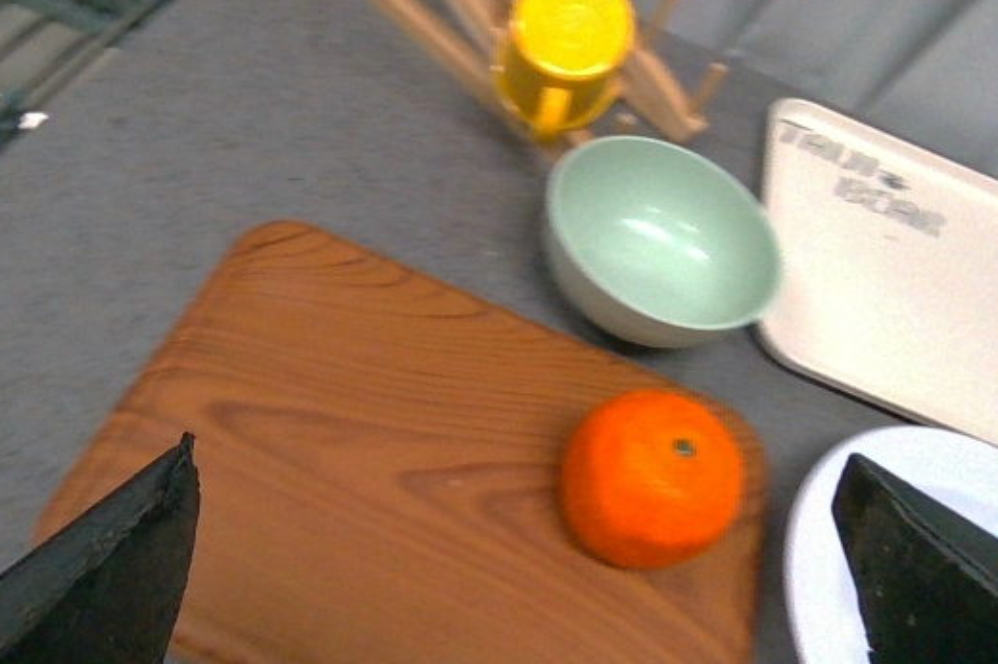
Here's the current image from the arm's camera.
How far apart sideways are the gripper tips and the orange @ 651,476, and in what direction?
74 millimeters right.
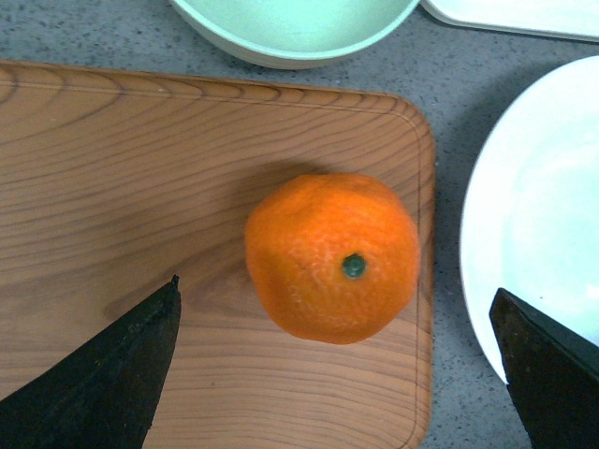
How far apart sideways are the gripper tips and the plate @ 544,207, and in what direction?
146 millimeters right.
